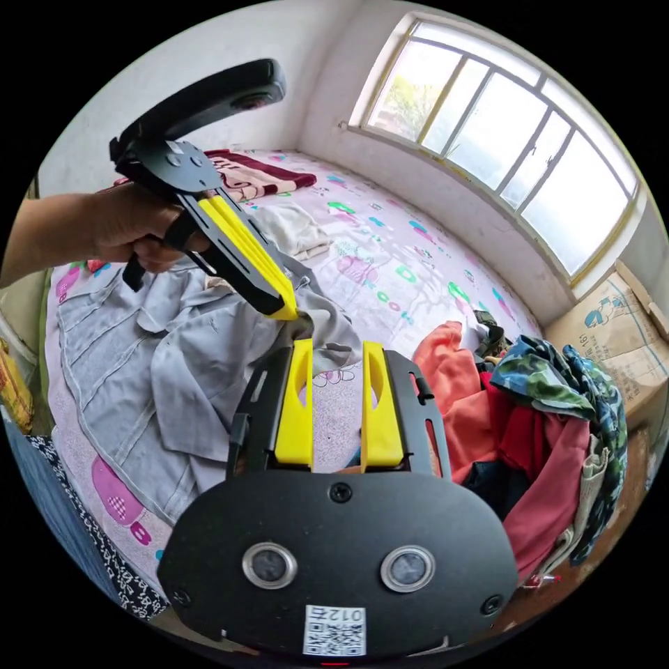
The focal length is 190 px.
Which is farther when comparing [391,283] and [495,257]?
[495,257]

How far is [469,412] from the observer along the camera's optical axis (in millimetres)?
311

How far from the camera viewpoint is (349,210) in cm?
88.6

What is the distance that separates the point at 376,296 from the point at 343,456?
445mm

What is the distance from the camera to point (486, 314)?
0.673 meters

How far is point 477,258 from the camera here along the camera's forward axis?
1268 mm

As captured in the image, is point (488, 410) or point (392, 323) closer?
point (488, 410)

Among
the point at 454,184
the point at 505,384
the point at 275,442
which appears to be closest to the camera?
the point at 275,442

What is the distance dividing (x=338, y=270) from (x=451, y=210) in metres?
1.455

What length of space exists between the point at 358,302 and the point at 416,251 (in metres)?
0.571

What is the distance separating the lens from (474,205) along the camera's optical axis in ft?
3.669

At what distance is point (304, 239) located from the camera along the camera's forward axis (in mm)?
551

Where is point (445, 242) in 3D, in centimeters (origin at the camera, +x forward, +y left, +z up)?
(113.2, -76.2, 66.5)

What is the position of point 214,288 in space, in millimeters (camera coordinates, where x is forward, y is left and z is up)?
(357, 255, 106)

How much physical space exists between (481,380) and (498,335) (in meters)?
0.306

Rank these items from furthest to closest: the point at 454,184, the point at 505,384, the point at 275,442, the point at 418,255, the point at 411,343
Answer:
the point at 454,184 → the point at 418,255 → the point at 411,343 → the point at 505,384 → the point at 275,442

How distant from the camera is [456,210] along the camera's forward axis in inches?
48.43

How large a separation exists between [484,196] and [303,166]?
1507 millimetres

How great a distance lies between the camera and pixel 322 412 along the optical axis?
320 mm

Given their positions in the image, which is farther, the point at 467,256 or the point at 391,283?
the point at 467,256

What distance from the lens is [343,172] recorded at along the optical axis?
4.544 feet

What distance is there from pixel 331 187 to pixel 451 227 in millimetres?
1065

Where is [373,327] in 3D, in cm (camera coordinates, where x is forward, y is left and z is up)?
(50.9, -10.1, 2.9)
